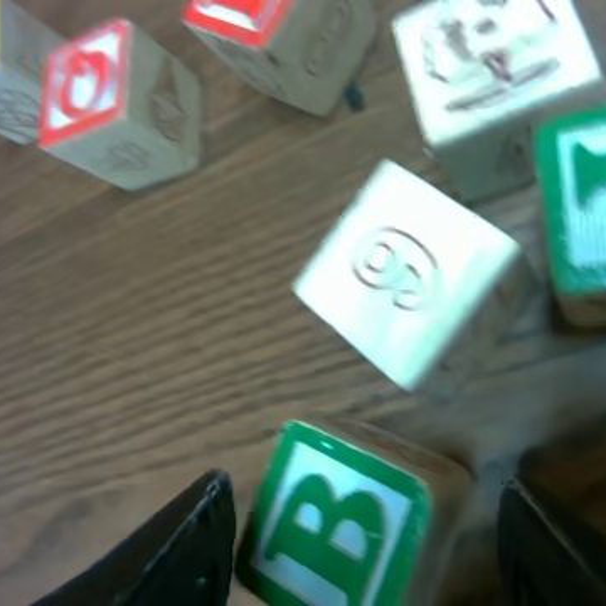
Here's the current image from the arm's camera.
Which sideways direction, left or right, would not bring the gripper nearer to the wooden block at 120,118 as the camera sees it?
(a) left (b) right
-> (b)
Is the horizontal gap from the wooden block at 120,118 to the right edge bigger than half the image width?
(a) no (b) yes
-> (b)
